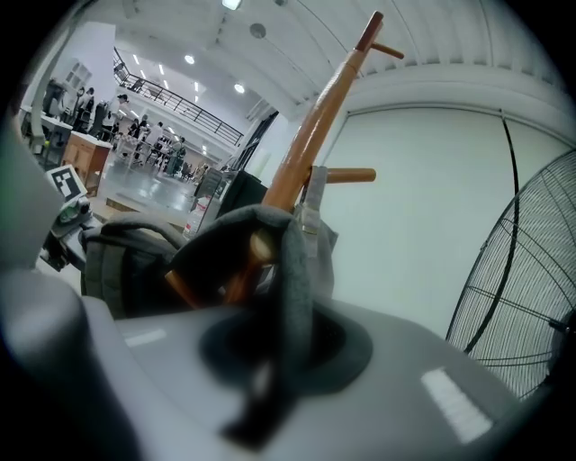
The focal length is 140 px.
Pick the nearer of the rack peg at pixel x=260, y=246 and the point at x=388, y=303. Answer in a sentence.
Looking at the rack peg at pixel x=260, y=246 and the point at x=388, y=303, what sits nearer the lens is the rack peg at pixel x=260, y=246.
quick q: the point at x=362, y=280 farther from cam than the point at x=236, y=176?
yes
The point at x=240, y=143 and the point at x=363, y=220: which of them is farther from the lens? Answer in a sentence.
Between the point at x=240, y=143 and the point at x=363, y=220, the greater distance from the camera belongs to the point at x=240, y=143.
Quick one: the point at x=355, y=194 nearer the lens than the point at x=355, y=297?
no
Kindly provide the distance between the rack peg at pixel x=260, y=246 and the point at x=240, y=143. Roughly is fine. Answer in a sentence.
The 3D distance between the rack peg at pixel x=260, y=246 and the point at x=240, y=143 comes to 251 inches.
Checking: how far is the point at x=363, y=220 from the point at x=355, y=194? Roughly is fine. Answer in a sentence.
distance from the point at x=363, y=220 to the point at x=355, y=194 is roughly 10 inches
